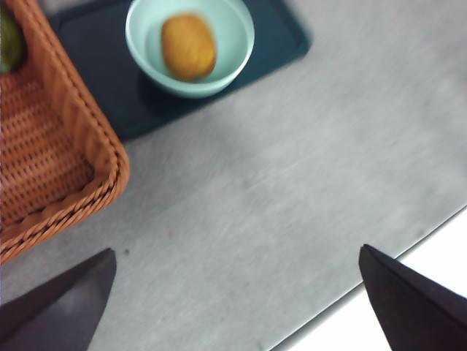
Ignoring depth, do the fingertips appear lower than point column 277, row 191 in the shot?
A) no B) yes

B

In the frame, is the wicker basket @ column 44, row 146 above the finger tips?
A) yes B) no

A

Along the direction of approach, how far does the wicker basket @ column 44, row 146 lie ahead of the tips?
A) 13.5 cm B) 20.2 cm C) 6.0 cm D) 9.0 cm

B

